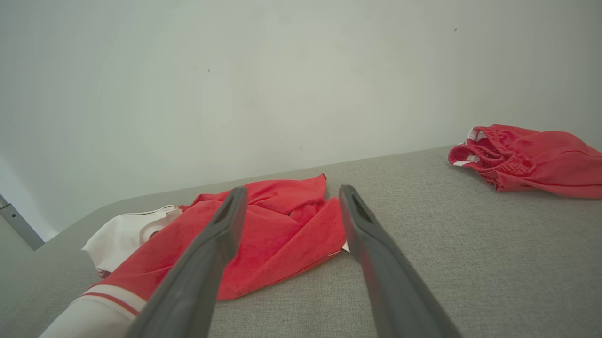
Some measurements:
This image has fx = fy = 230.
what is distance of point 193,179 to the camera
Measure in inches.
29.0 inches.
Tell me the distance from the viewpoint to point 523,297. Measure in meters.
0.174 meters.
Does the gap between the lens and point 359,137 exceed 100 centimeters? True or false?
False.
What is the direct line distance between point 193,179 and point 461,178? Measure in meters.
0.710 meters.
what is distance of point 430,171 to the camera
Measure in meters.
0.361 meters.
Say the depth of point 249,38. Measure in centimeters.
54.7 centimeters.
